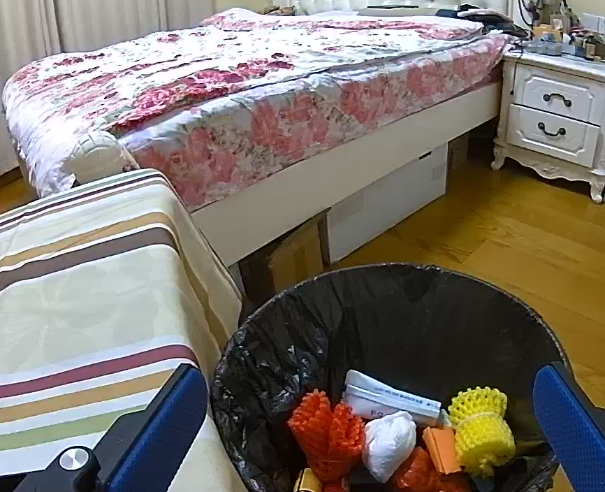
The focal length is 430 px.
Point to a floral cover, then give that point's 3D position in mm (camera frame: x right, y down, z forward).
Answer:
[259,93], at (-99, -323, 882)

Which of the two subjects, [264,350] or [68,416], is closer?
[68,416]

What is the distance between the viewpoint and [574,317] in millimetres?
1015

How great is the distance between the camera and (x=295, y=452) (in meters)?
0.338

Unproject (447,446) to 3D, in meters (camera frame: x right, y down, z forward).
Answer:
(0.120, 0.173, 0.327)

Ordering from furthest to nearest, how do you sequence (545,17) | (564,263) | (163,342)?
(545,17) → (564,263) → (163,342)

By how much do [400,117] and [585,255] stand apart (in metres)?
0.780

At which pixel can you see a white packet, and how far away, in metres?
[390, 398], 0.367 metres

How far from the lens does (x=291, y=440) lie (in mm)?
338

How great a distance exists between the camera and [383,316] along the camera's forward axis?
15.75 inches

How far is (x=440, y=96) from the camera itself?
1.332 m

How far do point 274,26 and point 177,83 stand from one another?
1.423m

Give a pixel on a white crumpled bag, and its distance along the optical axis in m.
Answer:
(390,444), 0.307 m

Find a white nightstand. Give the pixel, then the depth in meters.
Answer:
[559,117], 1.454 meters

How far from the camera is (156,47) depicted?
1.877 m

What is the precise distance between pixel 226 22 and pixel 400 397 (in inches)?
96.65

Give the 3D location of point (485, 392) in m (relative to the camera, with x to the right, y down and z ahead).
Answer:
(0.156, 0.129, 0.335)

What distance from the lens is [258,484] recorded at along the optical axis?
0.764 feet

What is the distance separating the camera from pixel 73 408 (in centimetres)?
21.5

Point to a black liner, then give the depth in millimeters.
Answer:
(293,317), 383 millimeters

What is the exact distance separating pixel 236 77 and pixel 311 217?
0.412m

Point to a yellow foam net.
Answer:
[483, 430]

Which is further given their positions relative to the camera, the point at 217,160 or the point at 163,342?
the point at 217,160
